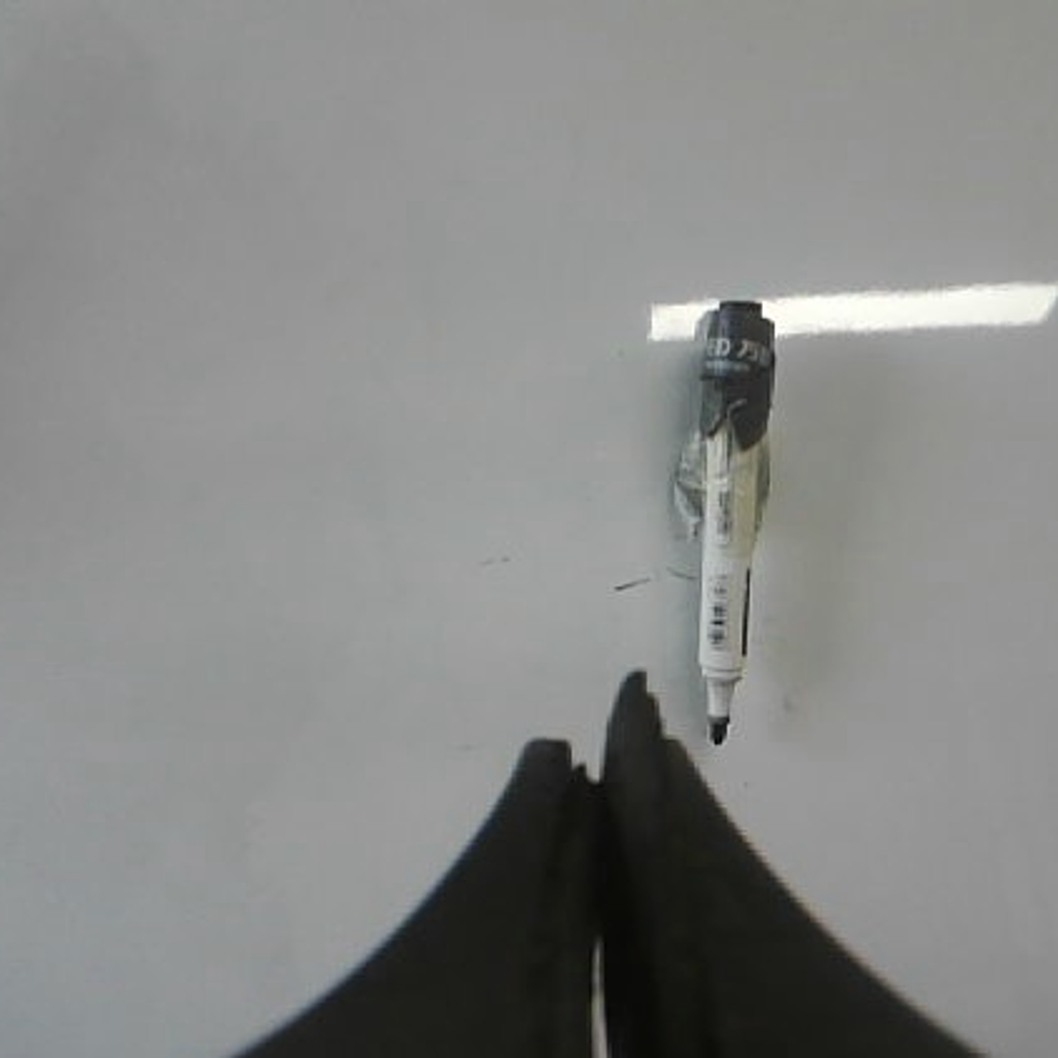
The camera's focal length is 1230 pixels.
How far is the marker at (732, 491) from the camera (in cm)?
38.7
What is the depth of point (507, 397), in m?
0.386
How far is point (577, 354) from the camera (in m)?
0.385
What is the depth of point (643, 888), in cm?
9.8
